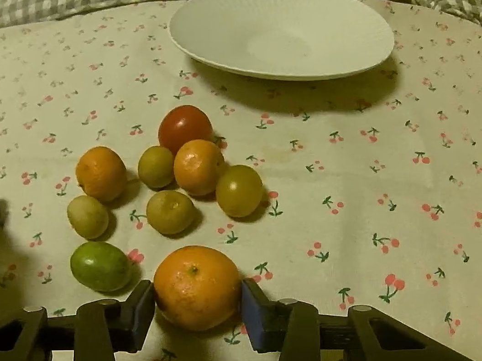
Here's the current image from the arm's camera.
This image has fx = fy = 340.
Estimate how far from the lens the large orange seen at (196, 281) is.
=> roughly 5.1 inches
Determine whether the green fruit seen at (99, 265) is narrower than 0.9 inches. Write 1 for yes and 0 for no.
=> 0
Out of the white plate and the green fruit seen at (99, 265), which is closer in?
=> the green fruit
